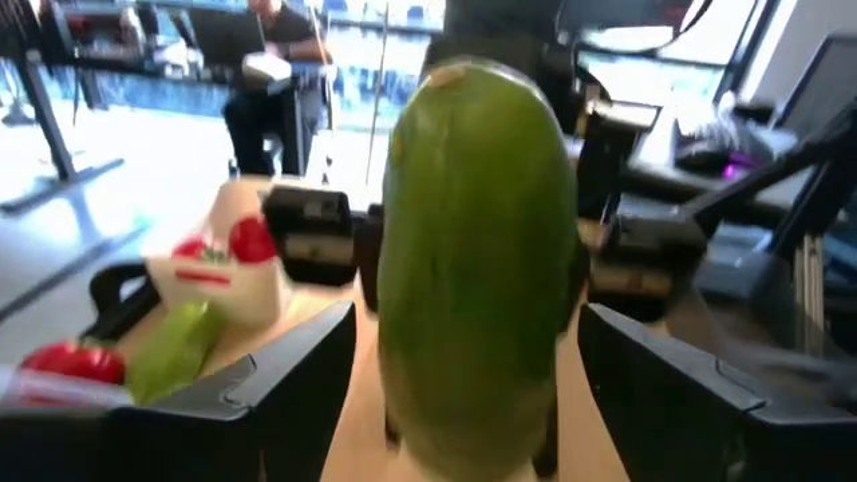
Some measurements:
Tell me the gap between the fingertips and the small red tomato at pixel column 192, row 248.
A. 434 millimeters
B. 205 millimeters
A
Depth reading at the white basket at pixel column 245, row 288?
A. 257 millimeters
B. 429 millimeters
B
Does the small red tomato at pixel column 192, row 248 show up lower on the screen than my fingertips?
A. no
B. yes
A
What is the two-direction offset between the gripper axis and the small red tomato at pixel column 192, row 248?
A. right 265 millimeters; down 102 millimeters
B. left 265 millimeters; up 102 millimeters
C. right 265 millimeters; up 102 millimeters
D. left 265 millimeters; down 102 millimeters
D
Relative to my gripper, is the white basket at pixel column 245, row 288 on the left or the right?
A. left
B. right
A
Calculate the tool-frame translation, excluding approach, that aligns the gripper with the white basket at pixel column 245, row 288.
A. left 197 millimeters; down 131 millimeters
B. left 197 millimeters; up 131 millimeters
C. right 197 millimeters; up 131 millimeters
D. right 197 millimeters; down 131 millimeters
A
